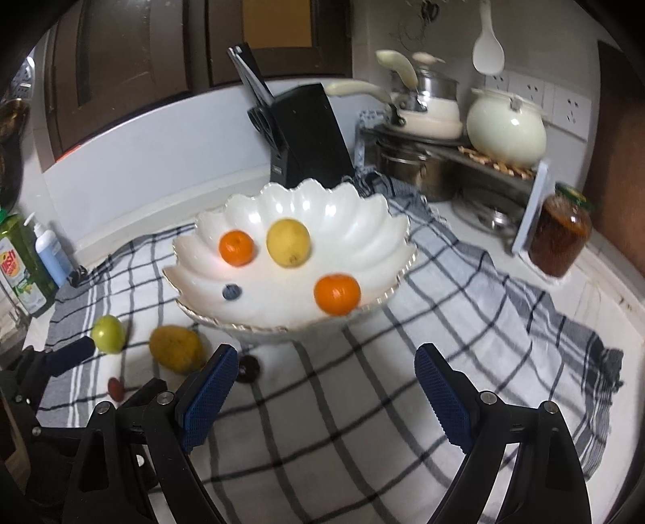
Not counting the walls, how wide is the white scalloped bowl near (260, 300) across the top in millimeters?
273

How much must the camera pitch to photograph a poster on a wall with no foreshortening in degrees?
39

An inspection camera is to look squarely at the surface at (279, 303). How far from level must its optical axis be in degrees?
88

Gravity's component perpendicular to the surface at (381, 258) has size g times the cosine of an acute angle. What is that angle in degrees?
47

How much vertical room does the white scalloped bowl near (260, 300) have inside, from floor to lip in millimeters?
63

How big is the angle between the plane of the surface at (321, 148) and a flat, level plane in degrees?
90

